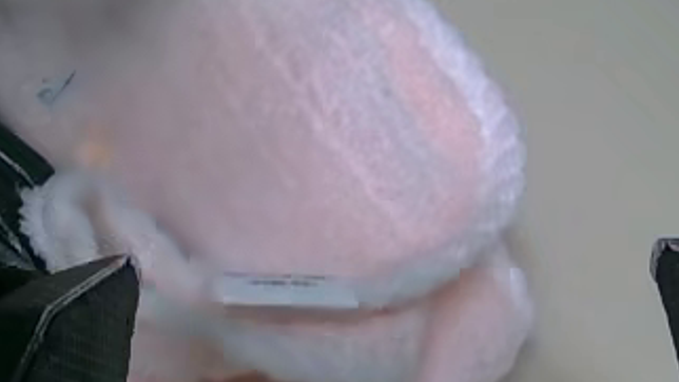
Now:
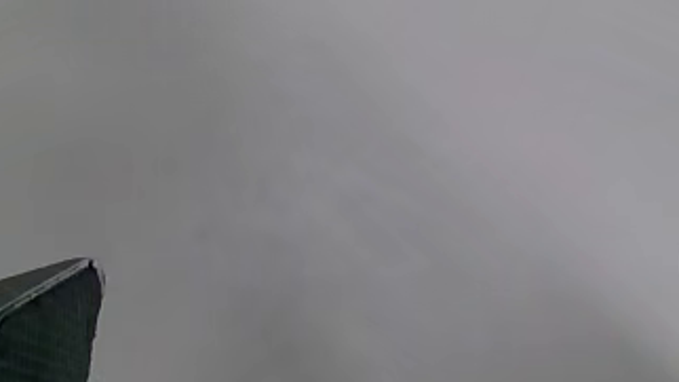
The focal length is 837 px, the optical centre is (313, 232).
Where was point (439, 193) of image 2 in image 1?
out of view
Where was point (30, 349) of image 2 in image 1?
on the gripper
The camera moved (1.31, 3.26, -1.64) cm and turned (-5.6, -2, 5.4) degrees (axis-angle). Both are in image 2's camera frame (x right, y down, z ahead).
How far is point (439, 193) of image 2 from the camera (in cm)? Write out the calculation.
Same point in image 1: out of view, so can't triangulate
Depth ~ 21.1 cm
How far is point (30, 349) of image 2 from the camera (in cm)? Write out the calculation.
Same point in image 1: it moves with the camera, so can't triangulate
Depth ~ 7.9 cm
